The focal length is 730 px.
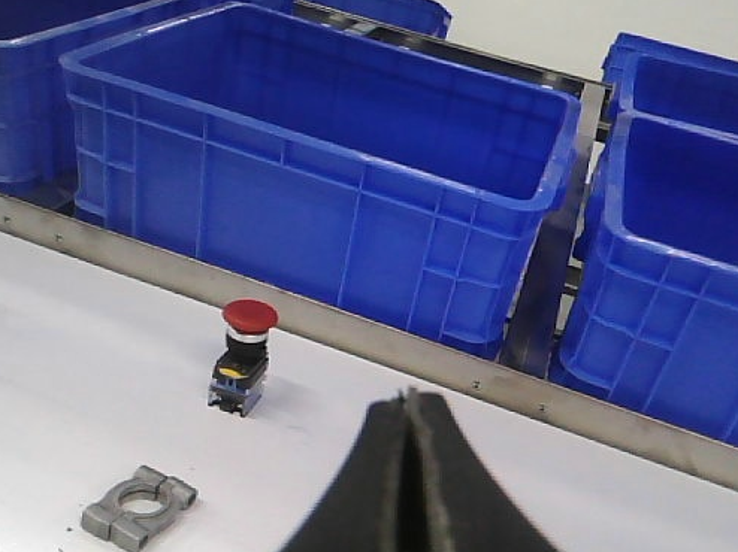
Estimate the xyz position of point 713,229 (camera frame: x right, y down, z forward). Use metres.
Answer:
(0.381, -0.052, 0.805)

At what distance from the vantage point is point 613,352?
582 millimetres

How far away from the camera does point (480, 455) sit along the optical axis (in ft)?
1.820

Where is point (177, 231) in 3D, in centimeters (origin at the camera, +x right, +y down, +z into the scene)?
(-17.3, -4.0, 67.1)

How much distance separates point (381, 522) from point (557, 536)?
0.457m

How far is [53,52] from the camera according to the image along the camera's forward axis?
0.680 m

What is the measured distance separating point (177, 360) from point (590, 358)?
329mm

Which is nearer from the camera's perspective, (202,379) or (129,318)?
(202,379)

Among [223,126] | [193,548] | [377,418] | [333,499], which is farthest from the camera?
[223,126]

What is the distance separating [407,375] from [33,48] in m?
0.436

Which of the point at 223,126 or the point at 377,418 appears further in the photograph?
the point at 223,126

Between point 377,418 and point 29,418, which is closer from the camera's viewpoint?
point 377,418

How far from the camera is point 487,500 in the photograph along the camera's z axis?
0.271 feet

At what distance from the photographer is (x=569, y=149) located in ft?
2.155

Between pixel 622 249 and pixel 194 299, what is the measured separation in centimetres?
37.4

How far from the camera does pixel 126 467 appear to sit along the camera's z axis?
471 mm

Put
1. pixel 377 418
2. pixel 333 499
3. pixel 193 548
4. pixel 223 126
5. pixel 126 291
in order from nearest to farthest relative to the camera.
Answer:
1. pixel 333 499
2. pixel 377 418
3. pixel 193 548
4. pixel 223 126
5. pixel 126 291

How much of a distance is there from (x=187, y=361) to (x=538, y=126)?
46.7 cm

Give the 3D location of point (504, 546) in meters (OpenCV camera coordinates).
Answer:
(0.013, 0.027, 0.073)

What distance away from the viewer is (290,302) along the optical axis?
0.649 metres

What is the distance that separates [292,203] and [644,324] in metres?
0.296

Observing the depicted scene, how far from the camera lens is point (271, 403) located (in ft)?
1.831

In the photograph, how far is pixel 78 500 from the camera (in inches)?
17.31
